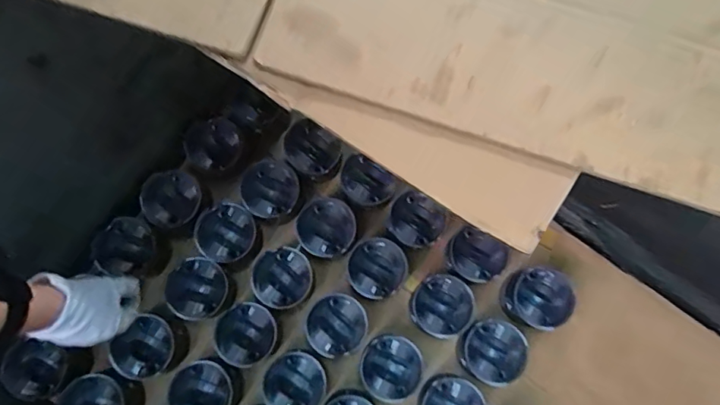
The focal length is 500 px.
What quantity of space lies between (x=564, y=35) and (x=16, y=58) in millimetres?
465

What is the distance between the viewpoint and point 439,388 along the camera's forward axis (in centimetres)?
72.0

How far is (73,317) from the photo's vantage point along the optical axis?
1.704 ft

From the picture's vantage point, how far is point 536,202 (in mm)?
355

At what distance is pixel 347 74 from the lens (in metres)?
0.368

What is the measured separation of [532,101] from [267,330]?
54.3cm

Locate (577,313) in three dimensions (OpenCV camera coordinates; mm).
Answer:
(350, 179, 806)

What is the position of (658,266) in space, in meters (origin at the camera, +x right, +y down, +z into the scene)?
(0.474, 0.102, 0.797)

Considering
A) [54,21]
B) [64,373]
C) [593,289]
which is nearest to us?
[54,21]

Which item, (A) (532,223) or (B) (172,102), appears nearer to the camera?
(A) (532,223)

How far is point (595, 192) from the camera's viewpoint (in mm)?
785

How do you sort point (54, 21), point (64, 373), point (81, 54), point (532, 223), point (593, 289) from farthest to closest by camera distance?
point (593, 289) > point (64, 373) > point (81, 54) > point (54, 21) > point (532, 223)

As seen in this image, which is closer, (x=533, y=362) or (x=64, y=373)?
(x=64, y=373)

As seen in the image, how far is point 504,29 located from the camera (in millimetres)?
377

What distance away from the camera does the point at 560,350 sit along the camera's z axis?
80.7 cm

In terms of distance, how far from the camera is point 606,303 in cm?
80.2

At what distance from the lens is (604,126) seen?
368mm

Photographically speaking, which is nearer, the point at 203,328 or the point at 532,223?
the point at 532,223

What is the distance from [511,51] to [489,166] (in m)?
0.090

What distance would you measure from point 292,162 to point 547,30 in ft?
1.522

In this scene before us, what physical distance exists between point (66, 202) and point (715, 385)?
99.7 centimetres

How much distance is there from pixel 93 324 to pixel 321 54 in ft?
1.280

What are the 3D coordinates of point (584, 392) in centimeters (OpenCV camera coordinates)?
(35.4, 30.0, 79.1)
